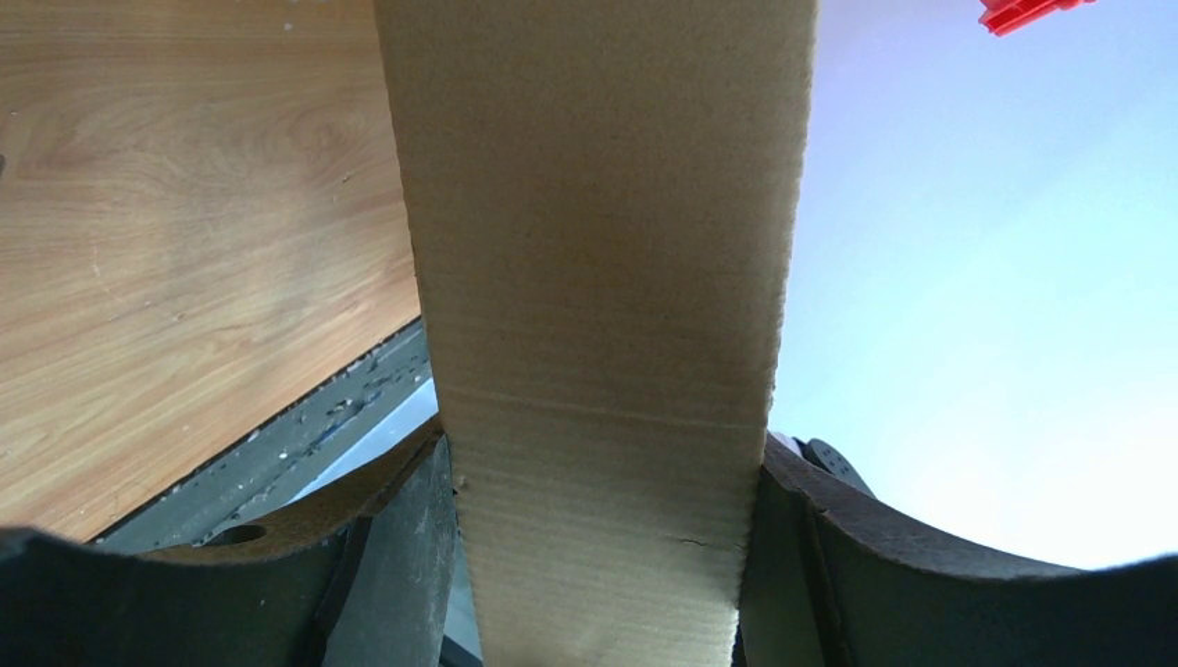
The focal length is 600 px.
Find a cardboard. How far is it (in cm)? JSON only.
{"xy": [599, 117], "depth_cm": 7.4}
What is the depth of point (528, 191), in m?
0.081
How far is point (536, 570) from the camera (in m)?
0.121
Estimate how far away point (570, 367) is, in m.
0.094
